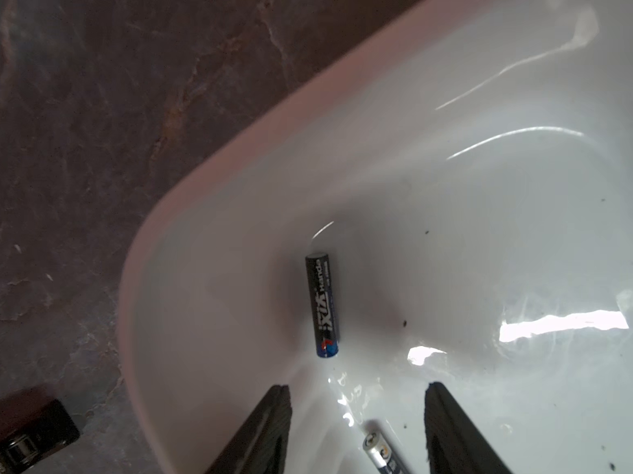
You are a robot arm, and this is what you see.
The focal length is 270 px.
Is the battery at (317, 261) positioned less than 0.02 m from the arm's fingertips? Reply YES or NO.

NO

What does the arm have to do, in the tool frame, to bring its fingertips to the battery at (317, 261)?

0.016 m left; 0.031 m up; 0.035 m forward

